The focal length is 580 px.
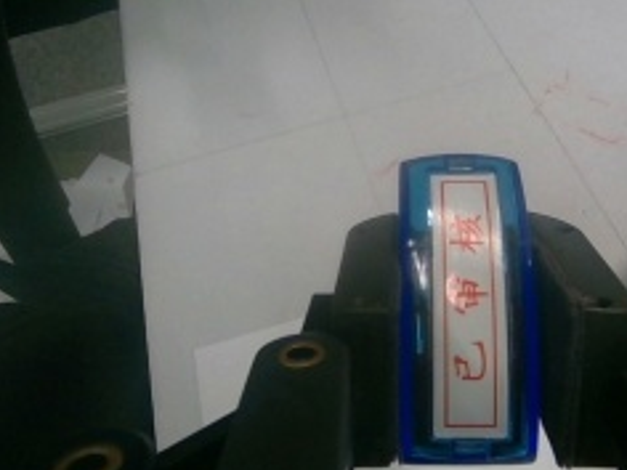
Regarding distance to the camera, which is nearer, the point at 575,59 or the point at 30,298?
the point at 575,59

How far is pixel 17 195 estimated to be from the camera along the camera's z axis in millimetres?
471

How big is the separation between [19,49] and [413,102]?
1432mm

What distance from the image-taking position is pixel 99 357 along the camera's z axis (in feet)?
0.866

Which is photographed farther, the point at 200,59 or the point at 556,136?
the point at 200,59

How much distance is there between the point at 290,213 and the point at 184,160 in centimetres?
6.6

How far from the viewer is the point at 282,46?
1.087ft

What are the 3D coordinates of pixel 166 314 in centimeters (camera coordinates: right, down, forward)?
(-5.9, 3.3, 25.3)

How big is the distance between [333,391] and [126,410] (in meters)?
0.200

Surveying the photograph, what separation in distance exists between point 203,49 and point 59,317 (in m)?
0.162

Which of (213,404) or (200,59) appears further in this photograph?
(200,59)

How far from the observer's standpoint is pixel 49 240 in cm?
51.8

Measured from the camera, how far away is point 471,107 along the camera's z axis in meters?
0.282

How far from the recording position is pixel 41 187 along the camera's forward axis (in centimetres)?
48.0

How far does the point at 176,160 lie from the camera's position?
299mm

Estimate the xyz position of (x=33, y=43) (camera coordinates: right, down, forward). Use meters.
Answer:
(-0.646, -0.450, 1.469)

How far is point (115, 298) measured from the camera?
30.7cm
